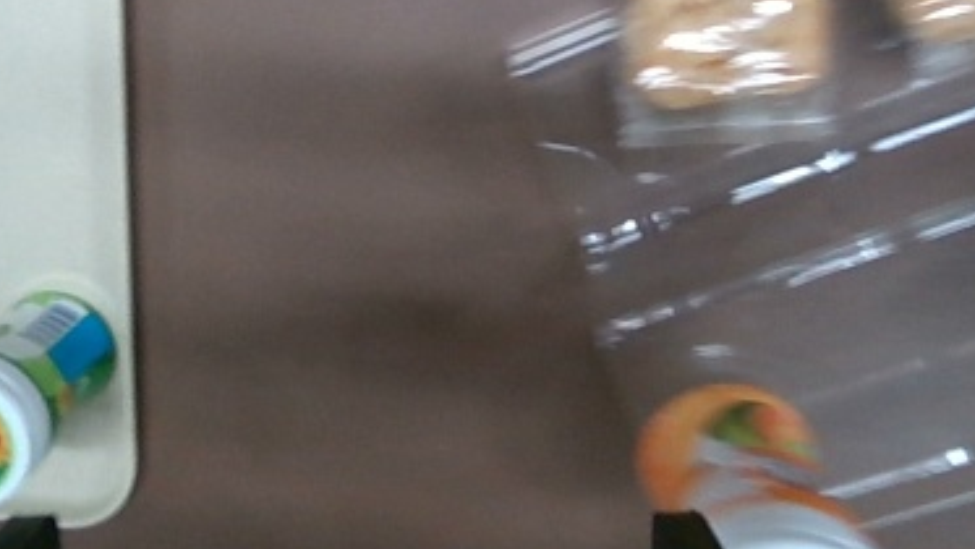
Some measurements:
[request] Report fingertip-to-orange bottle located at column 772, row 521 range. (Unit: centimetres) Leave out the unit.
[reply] 12.4
